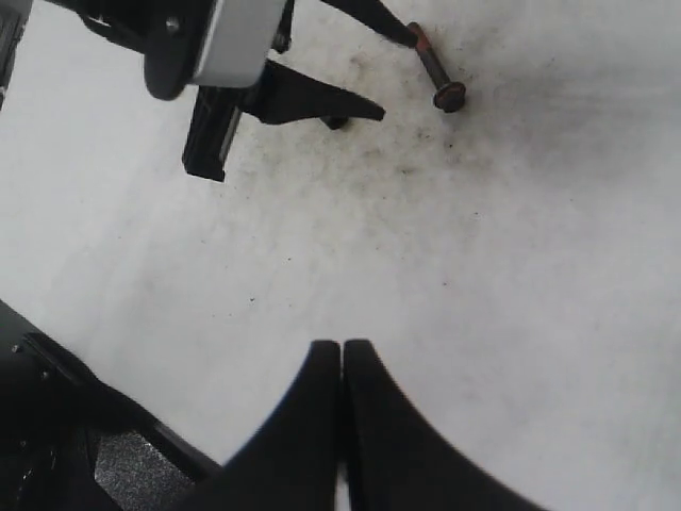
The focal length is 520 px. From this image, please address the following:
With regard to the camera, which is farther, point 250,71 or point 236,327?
point 236,327

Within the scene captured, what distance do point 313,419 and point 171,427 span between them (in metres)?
0.392

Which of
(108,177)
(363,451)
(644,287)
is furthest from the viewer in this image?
(108,177)

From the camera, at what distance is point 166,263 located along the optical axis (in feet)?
1.530

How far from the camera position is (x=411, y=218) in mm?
333

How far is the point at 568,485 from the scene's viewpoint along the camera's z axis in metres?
0.258

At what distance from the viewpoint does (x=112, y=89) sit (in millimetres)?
567

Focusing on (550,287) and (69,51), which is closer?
(550,287)

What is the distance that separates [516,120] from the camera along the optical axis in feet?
0.999

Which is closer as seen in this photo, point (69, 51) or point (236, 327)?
point (236, 327)

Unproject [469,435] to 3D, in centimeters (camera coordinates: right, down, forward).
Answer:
(7.1, 11.3, 28.9)

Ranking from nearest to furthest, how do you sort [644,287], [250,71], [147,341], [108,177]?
[250,71] → [644,287] → [147,341] → [108,177]

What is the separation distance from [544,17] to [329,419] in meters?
0.296

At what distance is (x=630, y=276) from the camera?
25.8 centimetres

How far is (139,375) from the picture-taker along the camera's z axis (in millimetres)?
462

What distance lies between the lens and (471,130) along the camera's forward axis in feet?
1.048

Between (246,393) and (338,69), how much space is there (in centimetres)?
24.9

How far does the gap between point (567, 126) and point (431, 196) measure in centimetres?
8.6

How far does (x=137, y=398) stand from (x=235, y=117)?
31.1cm

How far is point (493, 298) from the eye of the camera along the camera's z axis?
0.966 feet

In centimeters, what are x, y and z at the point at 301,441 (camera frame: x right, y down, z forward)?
(-0.6, 3.1, 7.6)

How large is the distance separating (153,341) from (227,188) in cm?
15.0

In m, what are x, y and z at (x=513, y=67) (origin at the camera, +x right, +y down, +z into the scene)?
(0.102, -0.096, 0.311)
